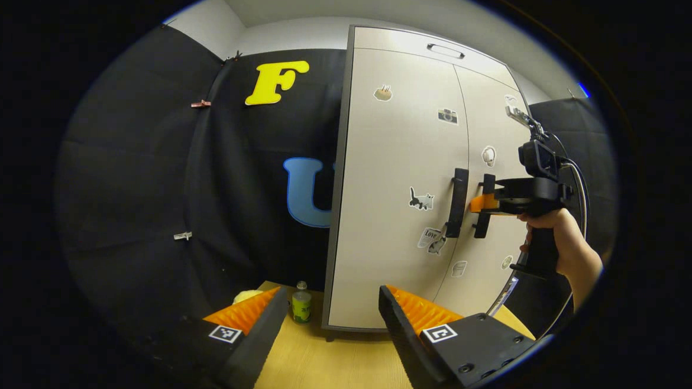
**What depth does the camera see pixel (275, 75) at in centimeters? A rough figure will do. Number only.**
71

**Farther one, the small green-labelled bottle at (301, 303) or the pale double-door shoe cabinet at (396, 163)?**
small green-labelled bottle

**what is distance of pixel (217, 86) to the camera
Use centimeters. A rough figure will do. Number only.**
69

**how far away is pixel (293, 143) from the camera in this shot
Use centimeters. A rough figure will do. Number only.**
73

